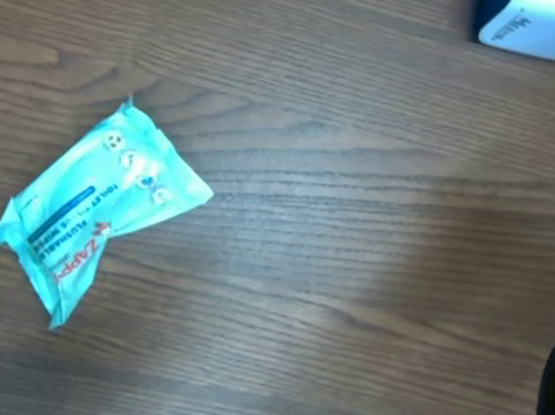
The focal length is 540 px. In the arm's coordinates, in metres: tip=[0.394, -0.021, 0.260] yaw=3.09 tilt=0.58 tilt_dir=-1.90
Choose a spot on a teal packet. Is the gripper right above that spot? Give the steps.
Teal packet: pixel (120, 183)
Spot straight below the gripper: (169, 274)
Error right in the picture ≈ -0.032 m
Error up in the picture ≈ 0.056 m
Picture right, in the arm's axes = (cos(yaw), sin(yaw)) = (cos(3.09), sin(3.09)) = (-0.999, 0.052)
Picture up, in the arm's axes = (-sin(yaw), cos(yaw)) = (-0.052, -0.999)
Move = error right × picture right + error up × picture up = -0.032 × (-0.999, 0.052) + 0.056 × (-0.052, -0.999) = (0.029, -0.058) m
Target = tip + move = (0.394, -0.021) + (0.029, -0.058) = (0.423, -0.079) m
Length of the move = √(0.029² + (-0.058)²) = 0.065 m
Lined up (within 0.02 m)? 0.065 ≥ 0.02, so no
